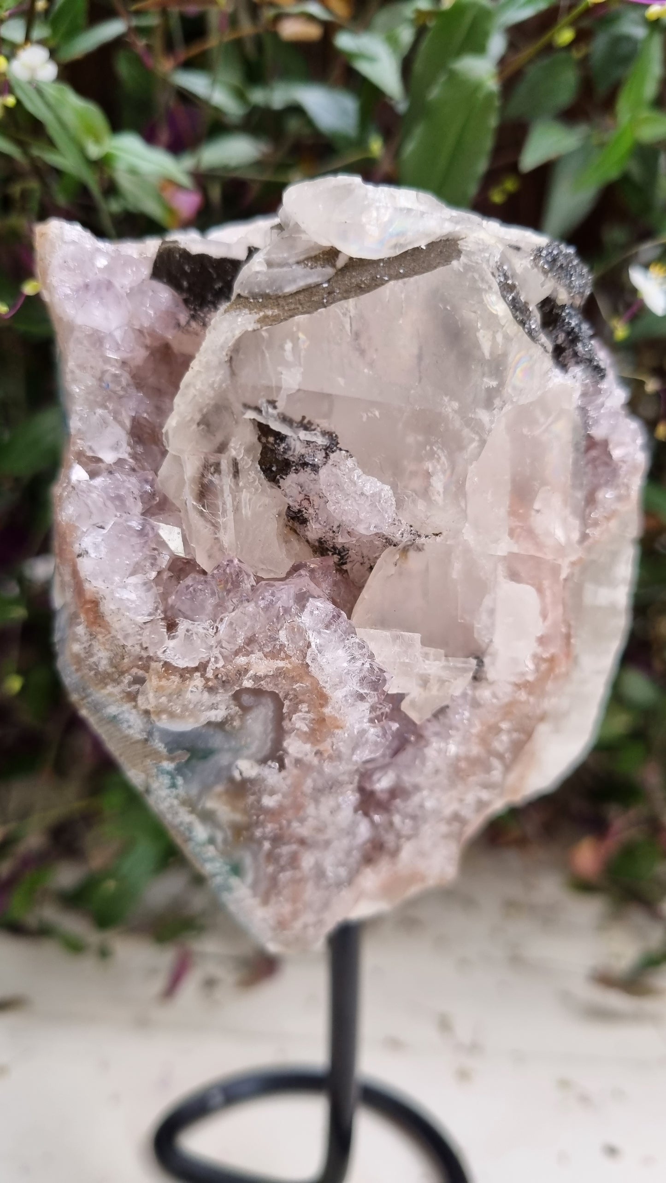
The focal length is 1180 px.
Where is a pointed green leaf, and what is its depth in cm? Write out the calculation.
Location: (454, 133)
Edge pixels: (434, 192), (480, 57)
Size in the image = sqrt((480 - 434)^2 + (192 - 57)^2) = 143 px
True size: about 2.9 cm
Distance = focal length * true size / size in the image = 1180 * 2.9 / 143 = 23.9 cm
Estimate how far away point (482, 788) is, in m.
0.209
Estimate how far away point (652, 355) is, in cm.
30.4
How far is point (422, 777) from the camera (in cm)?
20.1
